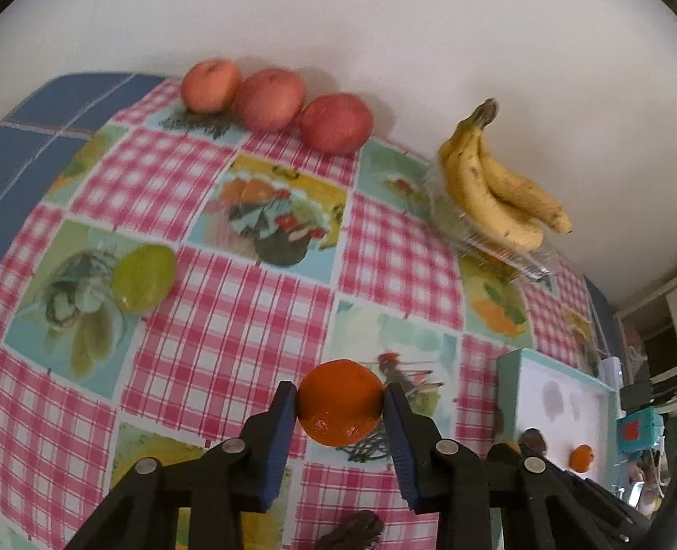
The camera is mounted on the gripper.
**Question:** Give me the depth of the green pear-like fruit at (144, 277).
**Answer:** Looks like 15.1cm.

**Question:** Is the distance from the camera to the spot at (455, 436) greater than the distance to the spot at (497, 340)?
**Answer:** No

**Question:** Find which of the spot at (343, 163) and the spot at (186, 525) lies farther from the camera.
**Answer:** The spot at (343, 163), by depth.

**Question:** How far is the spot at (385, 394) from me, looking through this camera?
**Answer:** Around 11.4cm.

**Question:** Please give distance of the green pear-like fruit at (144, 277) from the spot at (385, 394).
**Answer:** My estimate is 14.8cm.

